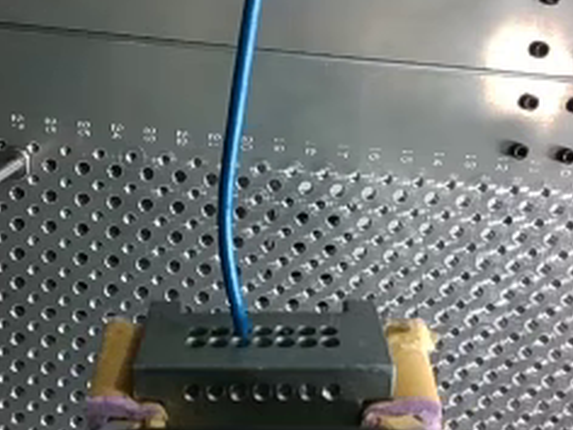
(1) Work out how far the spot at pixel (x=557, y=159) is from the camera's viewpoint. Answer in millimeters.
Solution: 467 mm
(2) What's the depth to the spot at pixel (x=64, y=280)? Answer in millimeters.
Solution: 474 mm
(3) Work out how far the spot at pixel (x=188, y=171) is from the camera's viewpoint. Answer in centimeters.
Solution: 45.8 cm
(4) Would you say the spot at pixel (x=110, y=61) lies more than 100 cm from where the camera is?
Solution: no
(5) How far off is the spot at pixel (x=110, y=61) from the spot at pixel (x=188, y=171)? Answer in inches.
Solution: 3.2 in
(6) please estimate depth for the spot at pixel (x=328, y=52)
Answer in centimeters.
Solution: 44.2 cm
